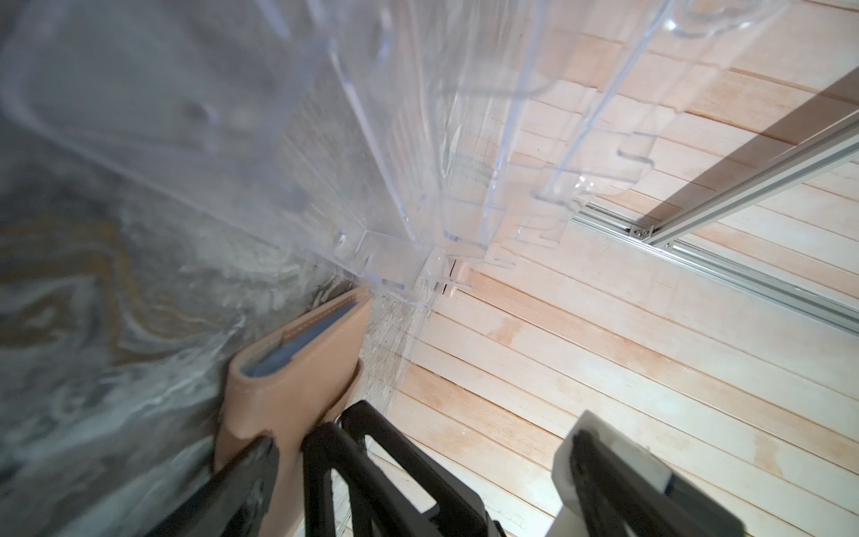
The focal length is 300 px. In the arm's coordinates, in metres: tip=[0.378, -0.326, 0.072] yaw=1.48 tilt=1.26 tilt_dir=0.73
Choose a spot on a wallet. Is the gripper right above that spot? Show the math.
Wallet: at (293, 377)
Spot straight below the gripper: (297, 381)
Offset right in the picture ≈ 0.001 m
Offset up in the picture ≈ 0.005 m
Picture right, in the arm's axes = (cos(yaw), sin(yaw)) = (cos(1.48), sin(1.48)) = (0.091, 0.996)
Picture up, in the arm's axes = (-sin(yaw), cos(yaw)) = (-0.996, 0.091)
Move = offset right * picture right + offset up * picture up = 0.001 * (0.091, 0.996) + 0.005 * (-0.996, 0.091) = (-0.005, 0.001) m
New position = tip + move = (0.378, -0.326) + (-0.005, 0.001) = (0.373, -0.325) m
Distance to move = sqrt((-0.005)^2 + 0.001^2) = 0.005 m
Lined up (within 0.02 m)? 0.005 < 0.02, so yes
